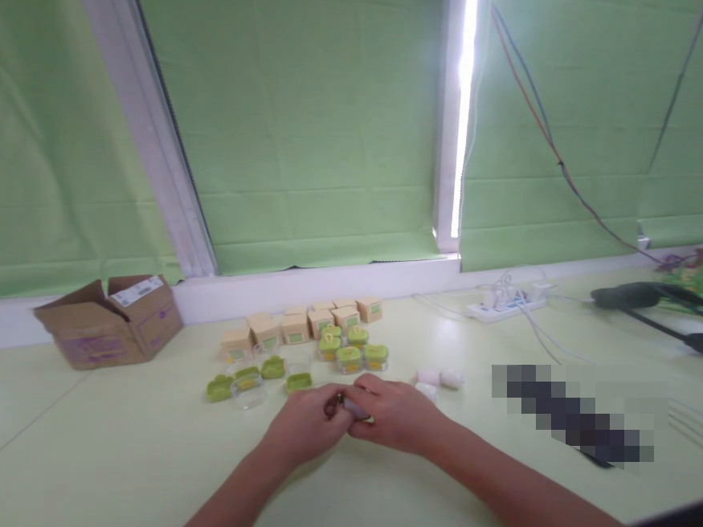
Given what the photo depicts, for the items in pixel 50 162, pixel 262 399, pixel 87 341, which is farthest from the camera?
pixel 50 162

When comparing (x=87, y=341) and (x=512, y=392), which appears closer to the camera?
(x=512, y=392)

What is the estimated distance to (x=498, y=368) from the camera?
1.434 feet

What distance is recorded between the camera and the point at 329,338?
529 mm

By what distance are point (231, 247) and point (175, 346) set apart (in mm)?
380

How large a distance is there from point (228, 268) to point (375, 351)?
0.550m

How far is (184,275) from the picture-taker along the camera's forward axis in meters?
0.751

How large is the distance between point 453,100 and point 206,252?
0.890 meters

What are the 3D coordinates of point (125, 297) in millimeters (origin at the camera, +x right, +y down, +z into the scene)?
(-475, 93, 547)

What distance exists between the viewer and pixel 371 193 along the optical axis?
32.34 inches

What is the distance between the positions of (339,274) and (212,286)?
1.216 feet

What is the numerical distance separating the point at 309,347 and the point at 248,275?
1.163 ft

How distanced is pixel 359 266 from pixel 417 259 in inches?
7.48

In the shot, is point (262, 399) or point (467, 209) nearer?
point (262, 399)

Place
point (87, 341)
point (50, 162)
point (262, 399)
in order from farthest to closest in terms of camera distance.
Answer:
point (50, 162) → point (87, 341) → point (262, 399)

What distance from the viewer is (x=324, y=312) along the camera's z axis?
630 mm

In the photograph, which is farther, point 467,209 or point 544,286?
point 467,209

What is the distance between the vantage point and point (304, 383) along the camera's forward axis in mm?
445

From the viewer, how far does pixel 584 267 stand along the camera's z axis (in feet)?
2.804

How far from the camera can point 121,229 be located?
0.732 metres

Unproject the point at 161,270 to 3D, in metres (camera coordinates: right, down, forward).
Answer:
(-0.558, 0.024, 0.761)

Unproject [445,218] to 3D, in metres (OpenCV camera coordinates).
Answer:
(0.310, -0.195, 0.863)

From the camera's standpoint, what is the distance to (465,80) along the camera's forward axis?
69.4 cm
